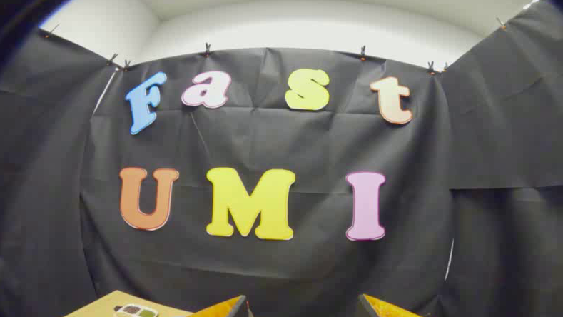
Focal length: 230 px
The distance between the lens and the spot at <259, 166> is 91.4 centimetres.
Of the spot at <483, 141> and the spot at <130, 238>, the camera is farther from the spot at <130, 238>.
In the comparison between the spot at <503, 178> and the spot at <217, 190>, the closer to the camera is the spot at <503, 178>.
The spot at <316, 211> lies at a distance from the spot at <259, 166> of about 30.3 centimetres.
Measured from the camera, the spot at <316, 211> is 85.8 centimetres away.
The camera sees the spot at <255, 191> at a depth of 89.3 centimetres.
